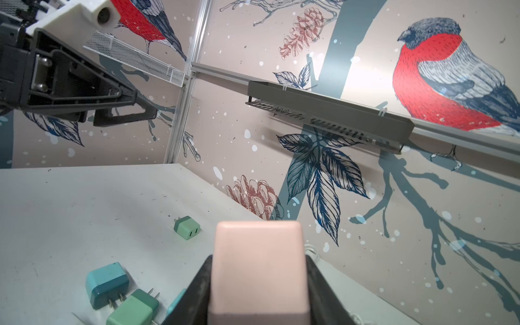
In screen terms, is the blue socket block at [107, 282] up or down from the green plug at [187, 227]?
down

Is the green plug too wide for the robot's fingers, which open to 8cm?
no

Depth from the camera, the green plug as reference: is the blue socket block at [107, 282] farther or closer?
closer

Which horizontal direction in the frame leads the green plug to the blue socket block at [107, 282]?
left

